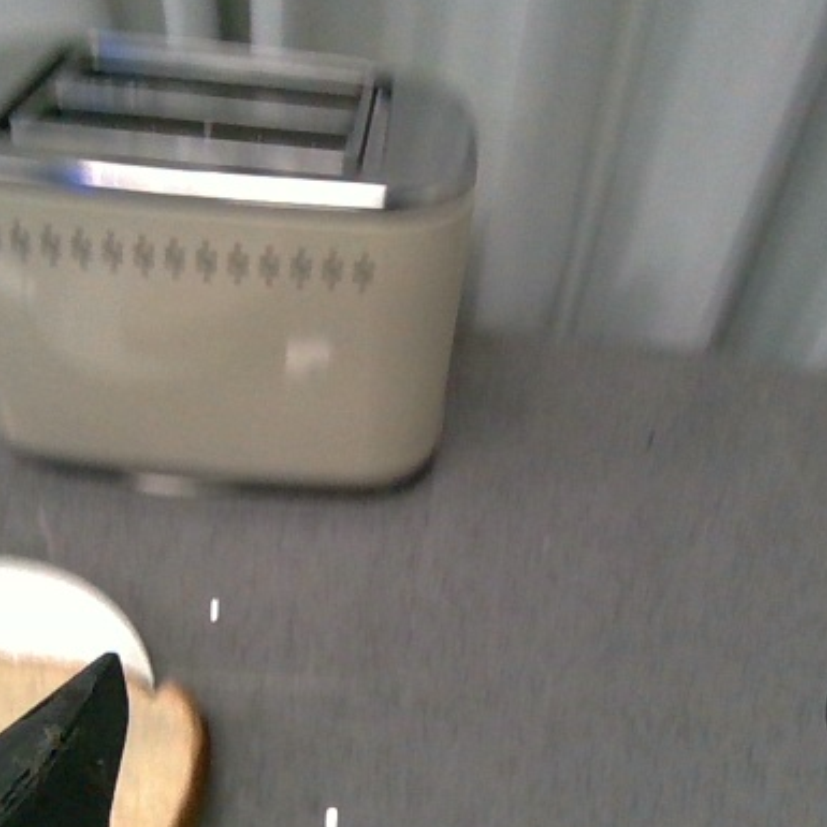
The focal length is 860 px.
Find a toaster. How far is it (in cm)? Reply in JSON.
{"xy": [205, 243], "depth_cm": 35.4}
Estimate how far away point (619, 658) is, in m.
0.407
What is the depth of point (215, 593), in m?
0.419
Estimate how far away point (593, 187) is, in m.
0.579
